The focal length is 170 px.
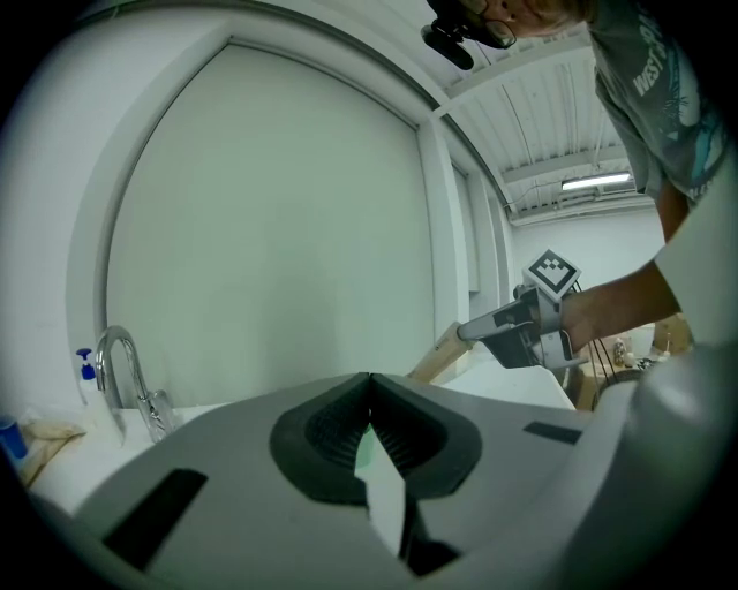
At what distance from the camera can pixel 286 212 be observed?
544 millimetres

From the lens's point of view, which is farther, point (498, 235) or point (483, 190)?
point (498, 235)

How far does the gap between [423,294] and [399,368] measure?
18.02 inches

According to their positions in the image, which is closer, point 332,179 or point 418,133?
point 332,179

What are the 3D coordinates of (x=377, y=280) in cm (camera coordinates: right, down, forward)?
(4.0, -5.5, 79.9)

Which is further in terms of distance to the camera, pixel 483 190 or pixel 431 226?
pixel 483 190

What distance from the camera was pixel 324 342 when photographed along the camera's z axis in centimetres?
62.3

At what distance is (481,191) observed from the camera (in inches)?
63.62

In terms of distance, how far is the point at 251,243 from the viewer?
47.4cm

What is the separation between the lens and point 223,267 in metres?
0.42

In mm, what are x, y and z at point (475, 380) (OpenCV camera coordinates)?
(686, 570, 947)

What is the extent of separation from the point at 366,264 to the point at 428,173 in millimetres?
928

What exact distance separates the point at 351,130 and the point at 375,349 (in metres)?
1.13

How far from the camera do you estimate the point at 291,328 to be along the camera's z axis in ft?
1.80

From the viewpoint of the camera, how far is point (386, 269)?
0.84m

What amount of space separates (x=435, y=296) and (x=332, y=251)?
0.75 meters

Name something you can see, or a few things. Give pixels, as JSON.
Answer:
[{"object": "packet", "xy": [436, 355]}]

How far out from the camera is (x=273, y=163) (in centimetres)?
50.3
